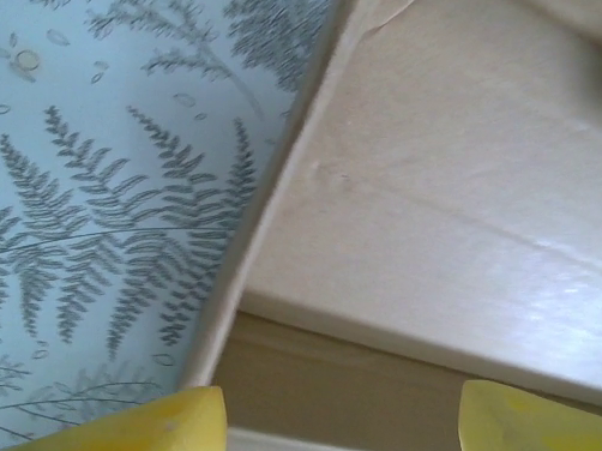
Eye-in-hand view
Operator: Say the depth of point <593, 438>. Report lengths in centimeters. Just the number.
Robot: 6.7
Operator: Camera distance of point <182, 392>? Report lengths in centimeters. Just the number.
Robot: 8.9
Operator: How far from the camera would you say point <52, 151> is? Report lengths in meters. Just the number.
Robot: 0.190
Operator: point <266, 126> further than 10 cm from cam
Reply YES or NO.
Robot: YES
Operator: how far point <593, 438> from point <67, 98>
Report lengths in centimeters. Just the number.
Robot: 20.2
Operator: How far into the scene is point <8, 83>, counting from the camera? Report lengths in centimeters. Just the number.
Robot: 18.7
